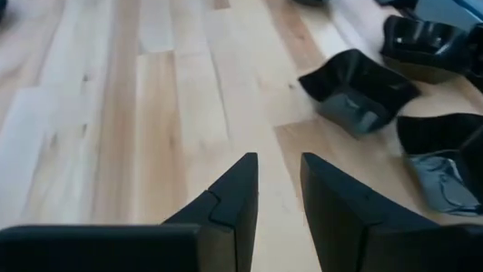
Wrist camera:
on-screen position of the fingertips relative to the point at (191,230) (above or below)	Above
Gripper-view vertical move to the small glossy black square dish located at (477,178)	Down
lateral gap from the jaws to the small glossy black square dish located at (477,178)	7.0 inches right
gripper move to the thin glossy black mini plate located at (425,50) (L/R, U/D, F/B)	7.7 inches right; 0.4 inches up; 10.4 inches forward
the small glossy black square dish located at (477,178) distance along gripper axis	4.6 inches
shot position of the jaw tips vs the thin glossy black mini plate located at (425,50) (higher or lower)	Lower
